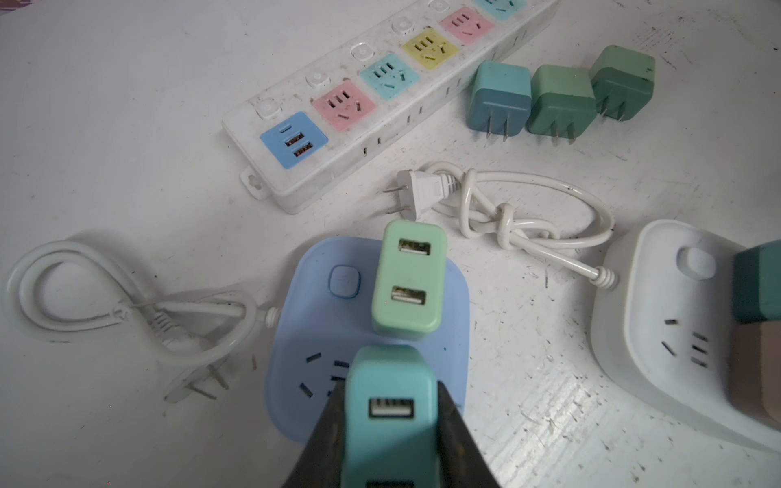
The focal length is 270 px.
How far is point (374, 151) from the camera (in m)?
0.204
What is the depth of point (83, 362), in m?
0.160
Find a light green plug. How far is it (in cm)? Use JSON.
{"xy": [407, 279], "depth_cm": 10.5}
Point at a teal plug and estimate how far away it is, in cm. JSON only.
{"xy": [391, 421], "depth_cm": 7.4}
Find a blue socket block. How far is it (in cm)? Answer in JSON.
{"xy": [304, 329], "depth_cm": 13.6}
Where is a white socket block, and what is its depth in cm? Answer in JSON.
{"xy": [659, 303], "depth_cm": 14.6}
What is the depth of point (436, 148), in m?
0.218
